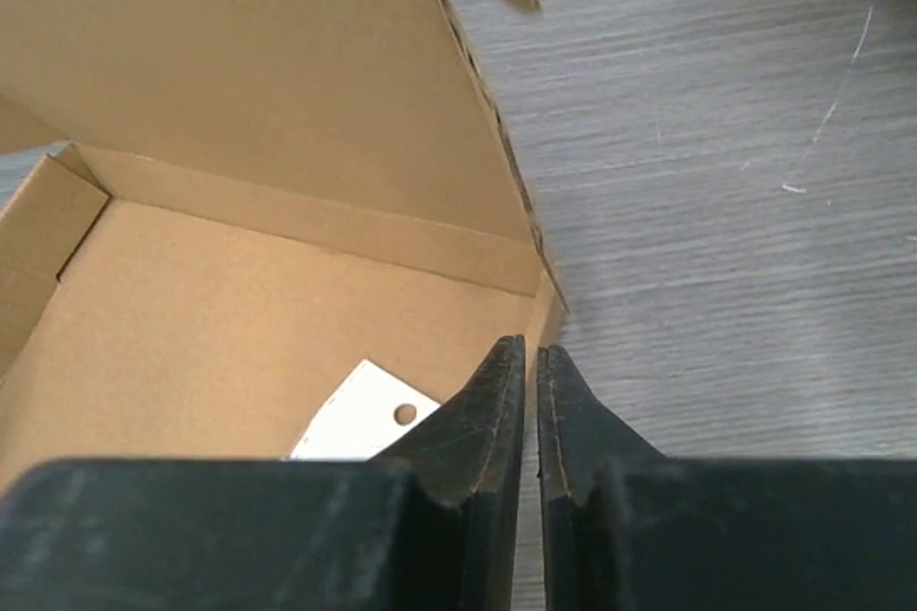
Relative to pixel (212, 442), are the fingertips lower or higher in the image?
higher
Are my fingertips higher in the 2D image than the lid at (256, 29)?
no
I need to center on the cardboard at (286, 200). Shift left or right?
left
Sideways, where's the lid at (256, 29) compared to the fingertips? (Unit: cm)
5.7 to the left
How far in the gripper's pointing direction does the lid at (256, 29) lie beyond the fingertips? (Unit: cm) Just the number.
4.5
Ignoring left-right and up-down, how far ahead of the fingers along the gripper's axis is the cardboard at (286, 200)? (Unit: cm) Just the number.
8.9
